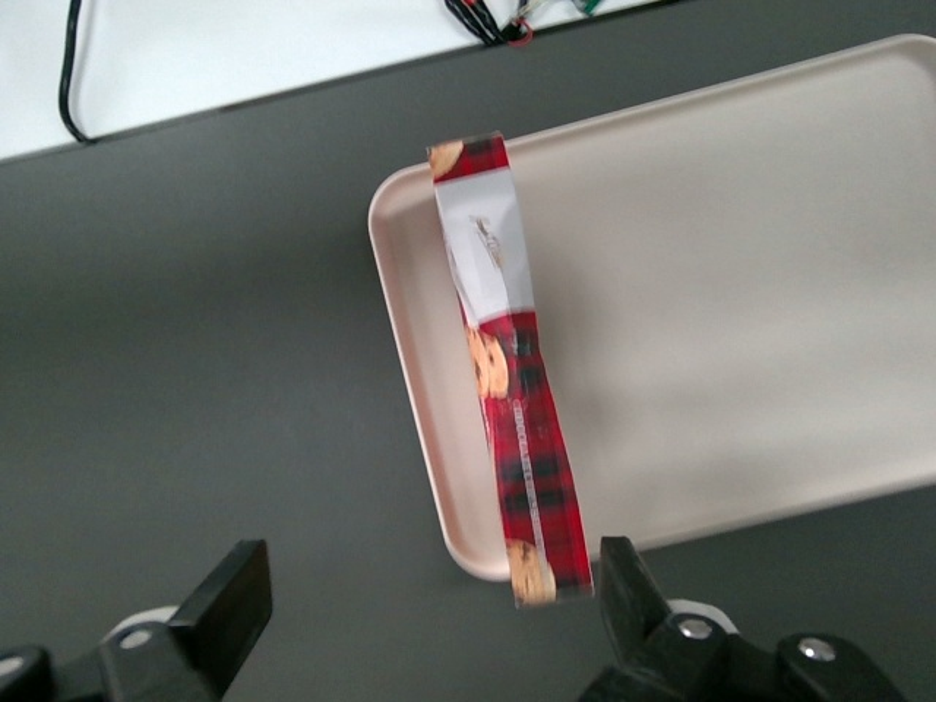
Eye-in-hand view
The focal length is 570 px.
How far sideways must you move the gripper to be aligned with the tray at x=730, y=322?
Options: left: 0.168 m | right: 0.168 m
right: 0.168 m

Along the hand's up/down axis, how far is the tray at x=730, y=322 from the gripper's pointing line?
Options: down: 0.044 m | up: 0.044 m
up: 0.044 m

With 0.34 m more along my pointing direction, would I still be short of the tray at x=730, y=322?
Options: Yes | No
No

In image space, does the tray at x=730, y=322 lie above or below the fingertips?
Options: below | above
above

